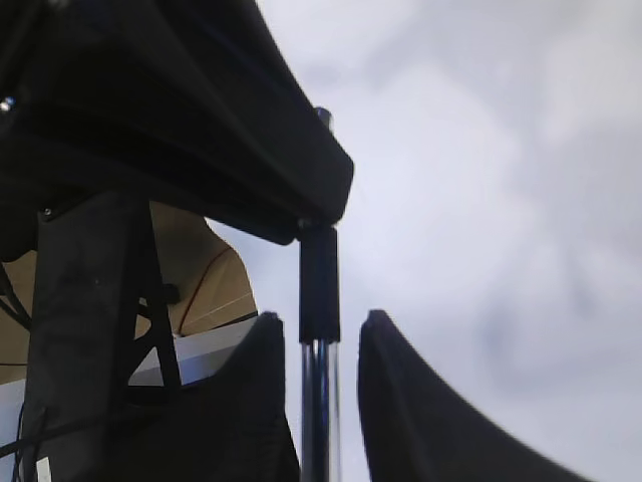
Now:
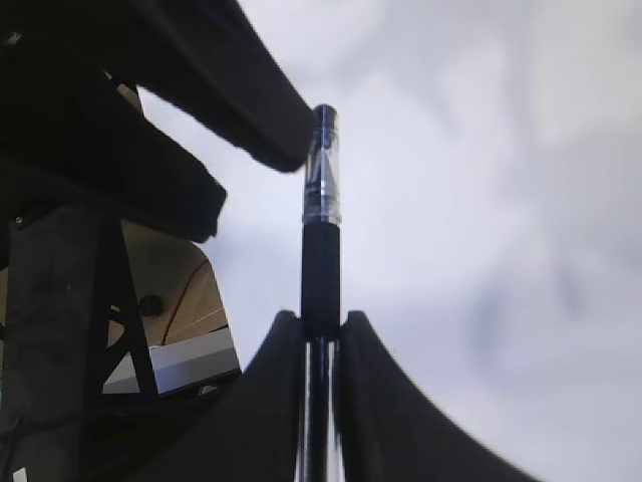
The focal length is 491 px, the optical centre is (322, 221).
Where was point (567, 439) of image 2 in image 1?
[617, 462]
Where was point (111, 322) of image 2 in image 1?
[139, 317]
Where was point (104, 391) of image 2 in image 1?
[130, 383]
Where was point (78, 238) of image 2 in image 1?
[108, 231]
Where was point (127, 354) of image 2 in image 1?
[153, 349]
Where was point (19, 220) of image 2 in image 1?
[48, 212]
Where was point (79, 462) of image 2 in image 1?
[104, 455]
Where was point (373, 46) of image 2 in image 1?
[417, 43]
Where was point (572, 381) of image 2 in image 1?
[624, 402]
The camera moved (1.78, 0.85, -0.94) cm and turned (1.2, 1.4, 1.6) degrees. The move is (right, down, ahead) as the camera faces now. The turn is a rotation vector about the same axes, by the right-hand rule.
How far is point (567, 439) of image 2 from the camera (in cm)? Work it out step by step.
Match in image 1: (617, 462)
Lens distortion: small
Without the rotation = (617, 462) rotated by (-1.2, -1.4, -1.6) degrees = (611, 463)
Disparity in x = 611 − 567 = 44 px
Pixels from centre = 611 − 322 = 289 px
Depth = (focal length × move right − pixels from centre × move ahead) / disparity = (491 × 1.78 − 289 × (-0.94)) / 44 = (873.98 − (-271.66)) / 44 = 1145.64 / 44 = 26.0 cm
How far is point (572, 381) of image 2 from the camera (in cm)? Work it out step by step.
Match in image 1: (624, 402)
Lens distortion: small
Without the rotation = (624, 402) rotated by (-1.2, -1.4, -1.6) degrees = (615, 403)
Disparity in x = 615 − 572 = 43 px
Pixels from centre = 615 − 322 = 293 px
Depth = (focal length × move right − pixels from centre × move ahead) / disparity = (491 × 1.78 − 293 × (-0.94)) / 43 = (873.98 − (-275.42)) / 43 = 1149.4 / 43 = 26.7 cm
